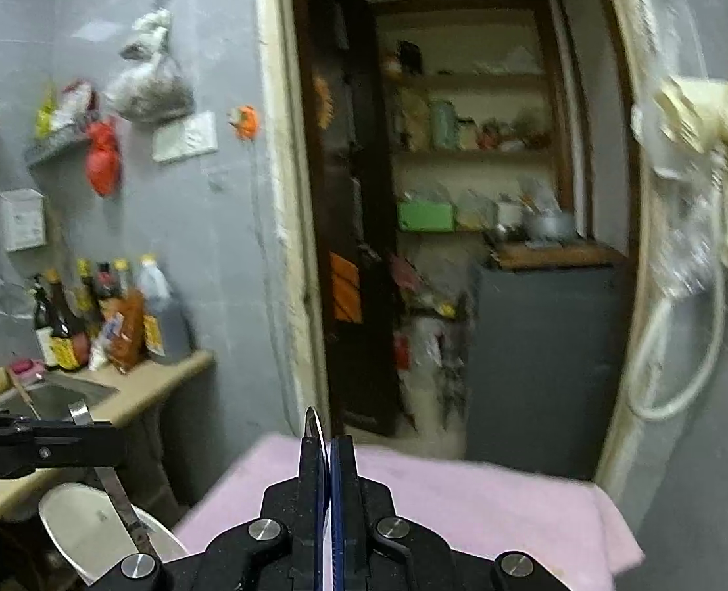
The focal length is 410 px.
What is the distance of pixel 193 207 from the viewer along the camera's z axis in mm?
814

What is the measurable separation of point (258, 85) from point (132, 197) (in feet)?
1.38

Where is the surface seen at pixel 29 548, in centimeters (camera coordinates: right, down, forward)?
(-77.6, 57.2, 55.7)

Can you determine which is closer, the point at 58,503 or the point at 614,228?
the point at 58,503

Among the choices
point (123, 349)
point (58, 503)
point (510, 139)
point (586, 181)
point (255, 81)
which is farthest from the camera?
point (510, 139)

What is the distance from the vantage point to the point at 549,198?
164.5 centimetres

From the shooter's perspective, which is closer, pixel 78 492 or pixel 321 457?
pixel 321 457

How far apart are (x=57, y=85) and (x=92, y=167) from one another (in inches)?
17.07

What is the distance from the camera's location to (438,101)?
1.81m

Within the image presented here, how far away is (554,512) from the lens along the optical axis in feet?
1.25

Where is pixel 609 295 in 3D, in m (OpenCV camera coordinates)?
(0.674, -0.021, 0.965)

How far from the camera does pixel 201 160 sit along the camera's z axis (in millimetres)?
779

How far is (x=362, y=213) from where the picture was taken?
156.1cm

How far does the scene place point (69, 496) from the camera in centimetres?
26.3

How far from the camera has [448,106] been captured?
5.876 feet

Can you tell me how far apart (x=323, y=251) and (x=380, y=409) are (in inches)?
40.70

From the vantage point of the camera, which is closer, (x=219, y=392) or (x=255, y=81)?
(x=255, y=81)

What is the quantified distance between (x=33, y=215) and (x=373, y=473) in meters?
1.05

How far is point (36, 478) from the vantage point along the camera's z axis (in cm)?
42.2

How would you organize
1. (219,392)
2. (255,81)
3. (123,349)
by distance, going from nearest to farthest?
(255,81) → (123,349) → (219,392)

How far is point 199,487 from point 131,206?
833 millimetres

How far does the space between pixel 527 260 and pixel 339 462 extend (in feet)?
3.44

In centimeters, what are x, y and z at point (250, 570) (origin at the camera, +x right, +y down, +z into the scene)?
(-2.0, 5.0, 6.0)
